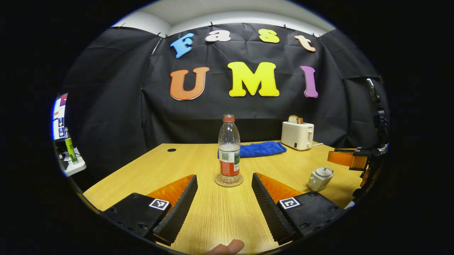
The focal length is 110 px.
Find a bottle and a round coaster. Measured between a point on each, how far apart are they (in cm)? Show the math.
Bottle: at (229, 135), depth ~ 26.2 cm
Round coaster: at (221, 183), depth ~ 28.9 cm
Gap in the image plane ~ 16.4 cm
Depth gap = 28.9 - 26.2 = 2.7 cm
Straight-line distance = sqrt(gap in the image plane**2 + depth gap**2) = sqrt(16.4**2 + 2.7**2) = 16.6 cm
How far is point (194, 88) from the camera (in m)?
0.673
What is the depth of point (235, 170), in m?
0.283
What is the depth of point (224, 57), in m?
0.643
